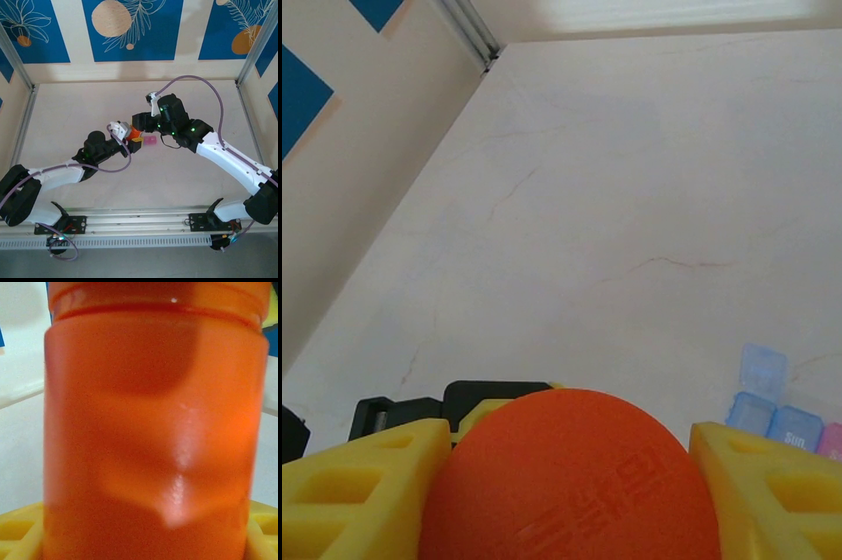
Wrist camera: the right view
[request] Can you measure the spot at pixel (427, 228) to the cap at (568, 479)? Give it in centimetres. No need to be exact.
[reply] 56 cm.
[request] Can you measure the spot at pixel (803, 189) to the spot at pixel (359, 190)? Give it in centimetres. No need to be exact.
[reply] 59 cm.
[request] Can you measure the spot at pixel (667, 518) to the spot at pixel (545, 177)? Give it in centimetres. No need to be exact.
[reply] 50 cm.
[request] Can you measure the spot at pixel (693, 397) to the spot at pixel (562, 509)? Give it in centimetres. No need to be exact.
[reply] 30 cm.
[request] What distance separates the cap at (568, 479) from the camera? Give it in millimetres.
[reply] 75 mm.
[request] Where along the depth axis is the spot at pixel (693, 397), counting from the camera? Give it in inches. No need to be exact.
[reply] 14 in.
